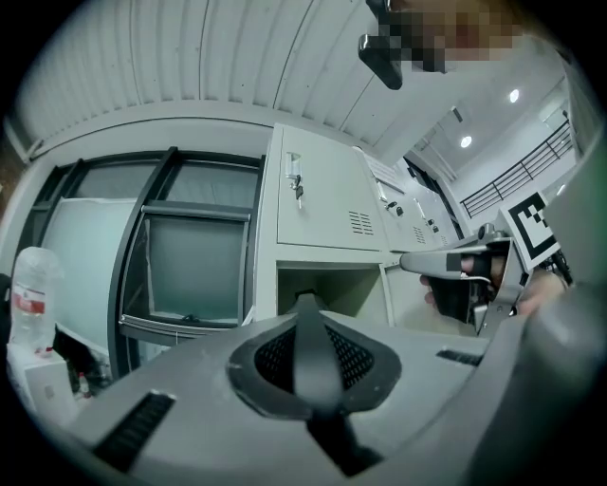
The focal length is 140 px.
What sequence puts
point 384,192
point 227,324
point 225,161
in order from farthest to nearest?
point 225,161
point 227,324
point 384,192

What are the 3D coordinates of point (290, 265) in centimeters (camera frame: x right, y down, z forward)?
(-2.6, 4.2, 25.6)

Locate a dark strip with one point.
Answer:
(308, 352)

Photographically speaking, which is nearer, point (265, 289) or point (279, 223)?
point (265, 289)

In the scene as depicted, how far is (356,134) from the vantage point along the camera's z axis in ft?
4.433

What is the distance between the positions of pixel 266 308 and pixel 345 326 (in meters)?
0.154

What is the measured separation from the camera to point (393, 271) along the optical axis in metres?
0.302

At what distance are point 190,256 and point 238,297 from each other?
0.454 meters

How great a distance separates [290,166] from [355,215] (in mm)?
204

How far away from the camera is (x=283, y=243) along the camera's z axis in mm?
252

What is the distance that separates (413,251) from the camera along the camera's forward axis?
386 millimetres

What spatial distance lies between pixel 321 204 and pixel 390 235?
21.4 cm

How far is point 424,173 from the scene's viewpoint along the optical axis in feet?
12.203

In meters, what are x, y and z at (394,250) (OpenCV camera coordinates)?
(0.237, 0.021, 0.347)

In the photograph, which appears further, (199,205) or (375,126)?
(375,126)

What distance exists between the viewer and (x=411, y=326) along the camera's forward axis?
234 mm

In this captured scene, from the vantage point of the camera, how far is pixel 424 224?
0.496 m

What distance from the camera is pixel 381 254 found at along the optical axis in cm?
32.9
